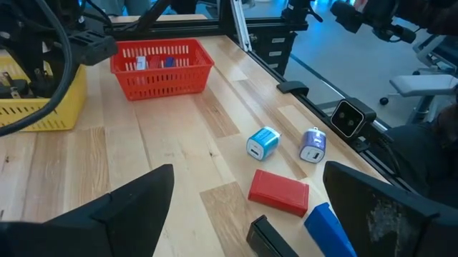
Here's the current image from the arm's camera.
the purple charger located at (313, 145) span	4.5 centimeters
the light-blue charger located at (262, 143)/the red block located at (278, 193) farther from lens	the light-blue charger
measured depth of the blue bar located at (329, 228)	20.8 centimeters
depth of the purple charger located at (313, 145)	29.2 centimeters
